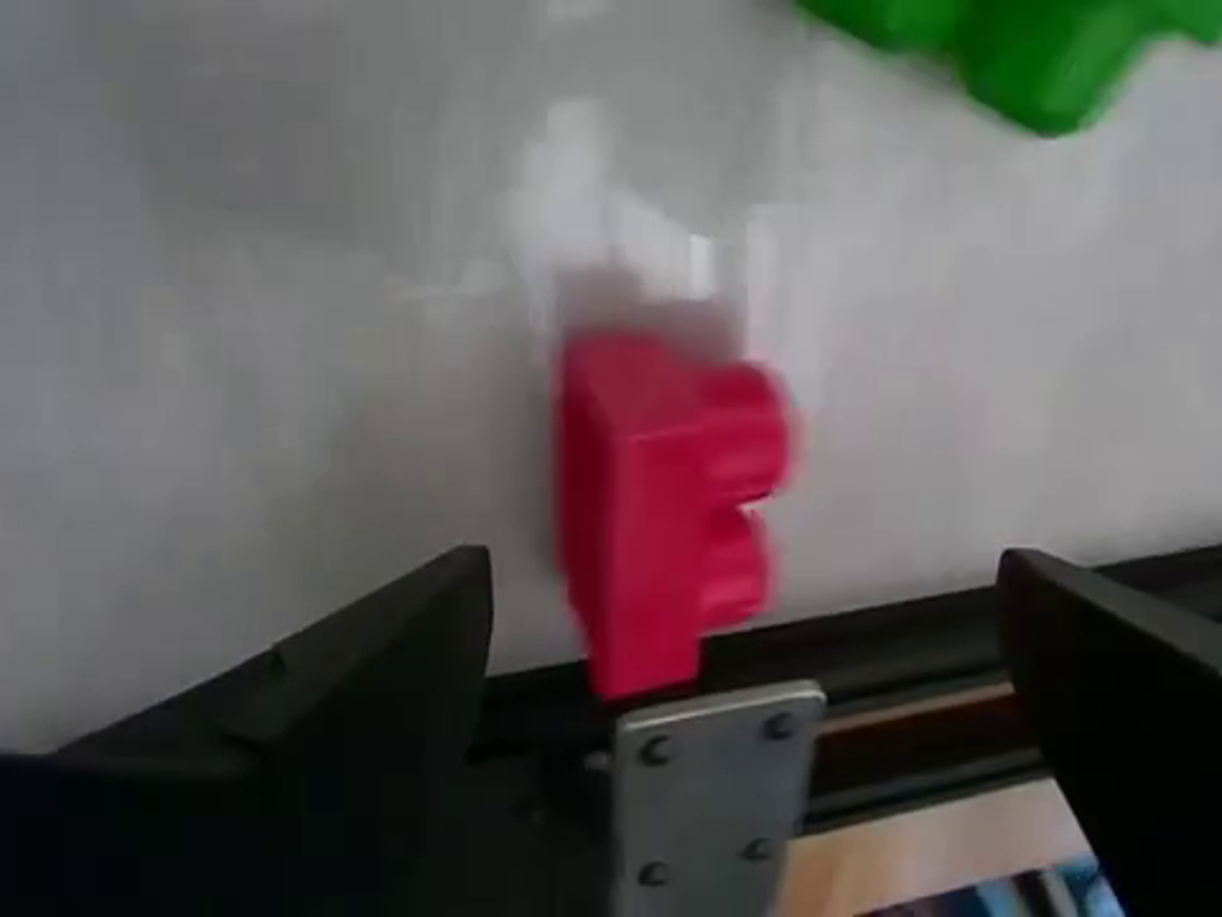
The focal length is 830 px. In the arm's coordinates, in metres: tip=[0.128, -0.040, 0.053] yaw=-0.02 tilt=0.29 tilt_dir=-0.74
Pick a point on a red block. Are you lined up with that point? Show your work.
Red block: pixel (673, 421)
Where the gripper would land: (697, 501)
Error right in the image ≈ -0.003 m
Error up in the image ≈ 0.013 m
Image right, in the arm's axes = (cos(yaw), sin(yaw)) = (cos(-0.02), sin(-0.02)) = (1.000, -0.020)
Image up, in the arm's axes = (-sin(yaw), cos(yaw)) = (0.020, 1.000)
Move = error right * image right + error up * image up = -0.003 * (1.000, -0.020) + 0.013 * (0.020, 1.000) = (-0.003, 0.013) m
Goal = tip + move = (0.128, -0.040) + (-0.003, 0.013) = (0.125, -0.027) m
Distance to move = sqrt((-0.003)^2 + 0.013^2) = 0.013 m
Lined up (within 0.02 m)? 0.013 < 0.02, so yes
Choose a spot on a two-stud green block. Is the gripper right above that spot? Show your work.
Two-stud green block: pixel (1045, 52)
Where the gripper would land: (697, 501)
Error right in the image ≈ 0.050 m
Error up in the image ≈ 0.062 m
Image right, in the arm's axes = (cos(yaw), sin(yaw)) = (cos(-0.02), sin(-0.02)) = (1.000, -0.020)
Image up, in the arm's axes = (-sin(yaw), cos(yaw)) = (0.020, 1.000)
Move = error right * image right + error up * image up = 0.050 * (1.000, -0.020) + 0.062 * (0.020, 1.000) = (0.051, 0.061) m
Goal = tip + move = (0.128, -0.040) + (0.051, 0.061) = (0.179, 0.021) m
Distance to move = sqrt(0.051^2 + 0.061^2) = 0.080 m
Lined up (within 0.02 m)? 0.080 >= 0.02, so no
